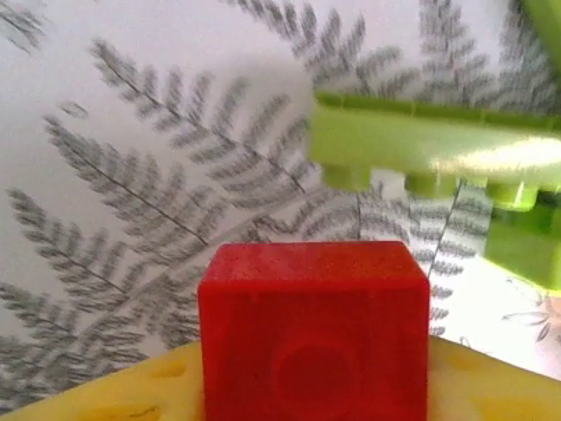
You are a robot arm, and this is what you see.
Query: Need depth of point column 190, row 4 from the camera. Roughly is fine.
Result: Point column 190, row 4 sits about 119 mm away.
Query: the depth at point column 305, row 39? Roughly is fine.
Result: About 120 mm.
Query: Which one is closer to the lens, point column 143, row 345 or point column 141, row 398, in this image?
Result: It's point column 141, row 398.
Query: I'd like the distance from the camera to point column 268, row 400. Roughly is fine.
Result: It's 75 mm away.
